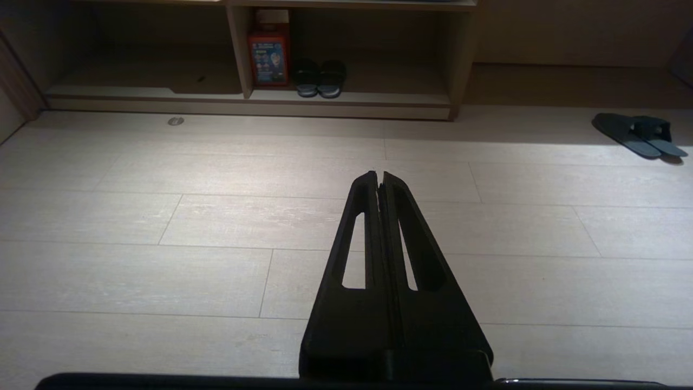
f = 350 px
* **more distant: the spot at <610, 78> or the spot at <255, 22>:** spot at <610, 78>
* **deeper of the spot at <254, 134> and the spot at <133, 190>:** spot at <254, 134>
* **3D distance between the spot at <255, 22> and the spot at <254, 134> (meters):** 0.44
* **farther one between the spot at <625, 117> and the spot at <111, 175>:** spot at <625, 117>
